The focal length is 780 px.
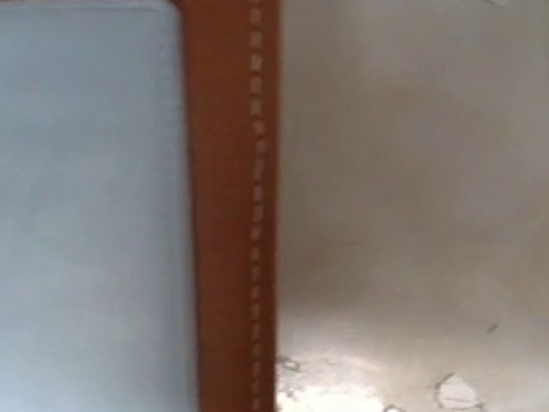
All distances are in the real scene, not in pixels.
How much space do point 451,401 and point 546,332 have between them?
2.1 cm

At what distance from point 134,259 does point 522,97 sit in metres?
0.069

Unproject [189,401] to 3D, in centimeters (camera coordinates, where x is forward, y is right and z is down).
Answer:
(13.1, -1.5, 3.4)

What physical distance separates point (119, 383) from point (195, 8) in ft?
0.203

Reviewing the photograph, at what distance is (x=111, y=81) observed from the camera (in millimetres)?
119

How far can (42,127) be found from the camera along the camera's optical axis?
11.9 centimetres

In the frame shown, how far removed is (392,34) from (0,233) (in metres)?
0.070

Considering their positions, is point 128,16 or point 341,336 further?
point 341,336

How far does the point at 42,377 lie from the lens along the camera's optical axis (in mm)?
127

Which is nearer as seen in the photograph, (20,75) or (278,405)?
(20,75)

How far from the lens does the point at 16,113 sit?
119mm

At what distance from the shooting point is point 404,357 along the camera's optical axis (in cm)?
13.9

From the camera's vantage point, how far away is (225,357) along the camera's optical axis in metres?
0.133

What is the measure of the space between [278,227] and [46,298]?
40 millimetres

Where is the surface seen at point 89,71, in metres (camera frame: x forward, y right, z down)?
(0.118, -0.028, -0.020)

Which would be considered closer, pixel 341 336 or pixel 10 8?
pixel 10 8

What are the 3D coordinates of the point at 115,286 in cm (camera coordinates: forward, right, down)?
(12.5, -2.6, 1.3)

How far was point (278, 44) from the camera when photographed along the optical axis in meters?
0.127

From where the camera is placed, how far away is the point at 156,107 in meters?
0.121

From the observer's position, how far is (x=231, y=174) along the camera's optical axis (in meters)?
0.128
